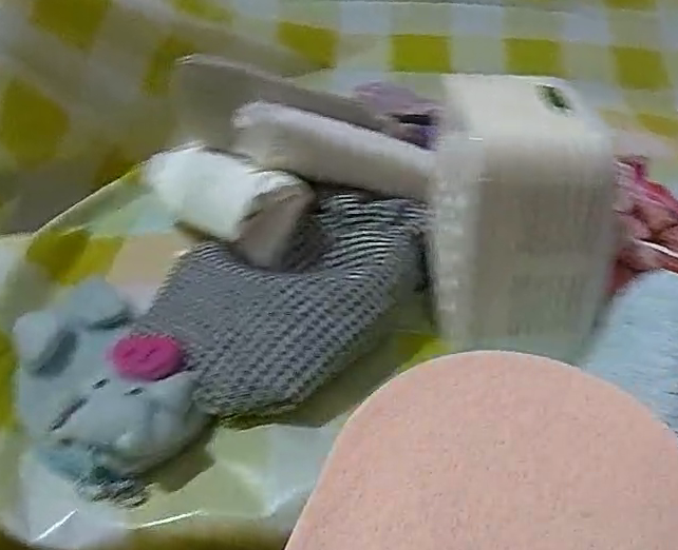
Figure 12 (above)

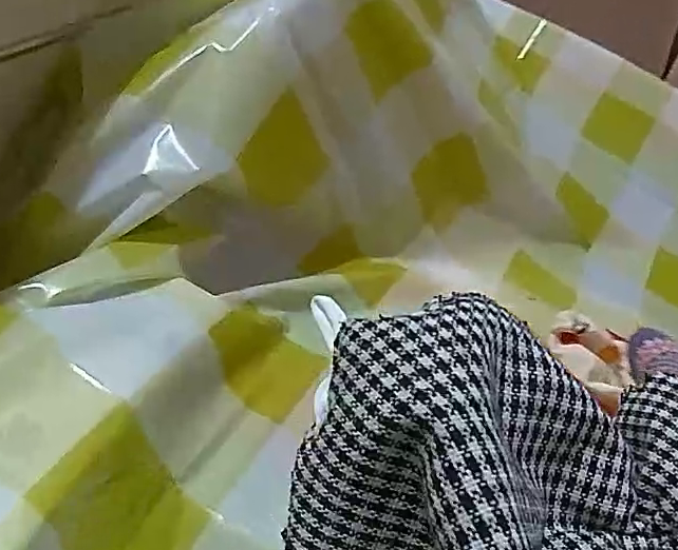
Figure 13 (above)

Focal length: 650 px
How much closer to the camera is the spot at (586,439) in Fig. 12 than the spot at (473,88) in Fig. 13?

34.9 cm

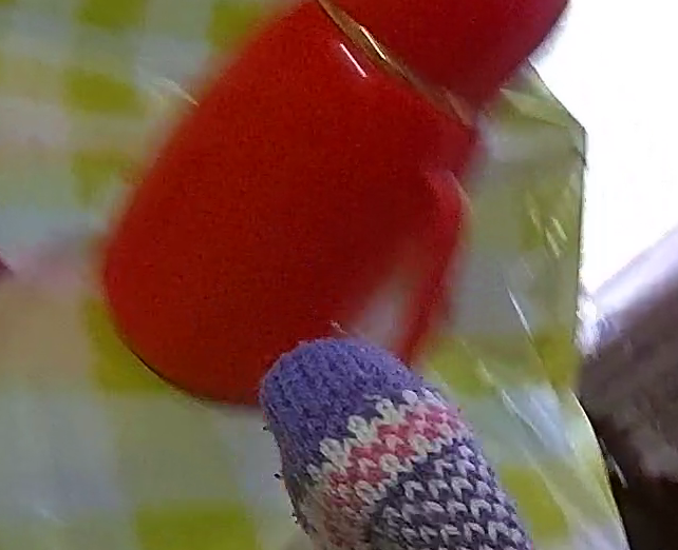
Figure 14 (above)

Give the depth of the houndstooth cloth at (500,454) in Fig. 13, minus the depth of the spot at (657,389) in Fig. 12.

-6.6 cm

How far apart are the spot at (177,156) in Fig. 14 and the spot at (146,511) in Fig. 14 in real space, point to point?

13.8 cm

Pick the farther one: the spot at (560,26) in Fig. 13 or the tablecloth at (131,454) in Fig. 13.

The spot at (560,26) in Fig. 13

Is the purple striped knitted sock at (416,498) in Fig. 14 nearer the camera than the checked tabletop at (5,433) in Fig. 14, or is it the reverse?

The purple striped knitted sock

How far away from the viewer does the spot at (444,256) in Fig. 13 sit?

44.0 cm

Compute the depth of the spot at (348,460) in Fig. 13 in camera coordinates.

11.0 cm

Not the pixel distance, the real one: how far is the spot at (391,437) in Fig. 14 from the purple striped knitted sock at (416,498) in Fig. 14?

1.4 cm

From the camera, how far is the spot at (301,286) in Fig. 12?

27.7 cm

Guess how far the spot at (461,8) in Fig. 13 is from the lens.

51.4 cm

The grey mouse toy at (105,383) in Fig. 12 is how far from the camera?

25.5 cm

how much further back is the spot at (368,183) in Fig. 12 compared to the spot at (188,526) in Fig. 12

9.4 cm

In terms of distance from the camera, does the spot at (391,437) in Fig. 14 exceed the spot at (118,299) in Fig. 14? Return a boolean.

False

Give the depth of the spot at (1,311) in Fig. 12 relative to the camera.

30.9 cm

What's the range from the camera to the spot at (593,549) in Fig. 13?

10.3 cm

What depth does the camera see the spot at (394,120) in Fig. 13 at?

38.9 cm

